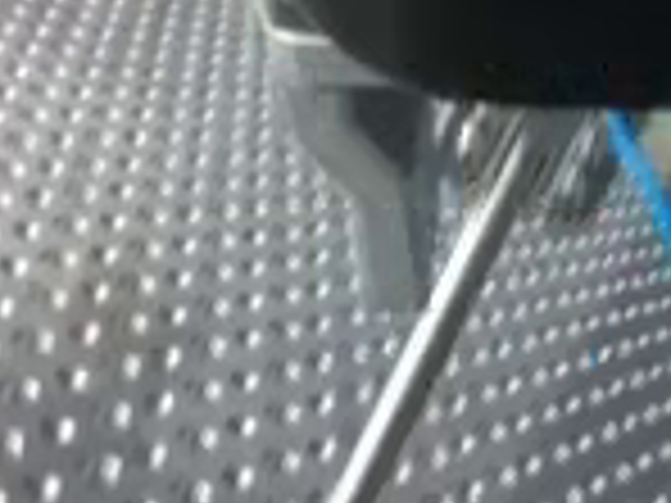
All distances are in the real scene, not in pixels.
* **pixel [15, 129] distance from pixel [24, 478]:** 15.9 centimetres
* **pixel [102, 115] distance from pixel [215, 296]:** 10.6 centimetres
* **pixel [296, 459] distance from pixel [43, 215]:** 10.5 centimetres
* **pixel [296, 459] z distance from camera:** 33.4 centimetres
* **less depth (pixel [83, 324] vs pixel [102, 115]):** Pixel [83, 324]
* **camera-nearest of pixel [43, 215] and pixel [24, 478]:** Pixel [24, 478]
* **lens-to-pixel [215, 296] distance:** 38.6 centimetres
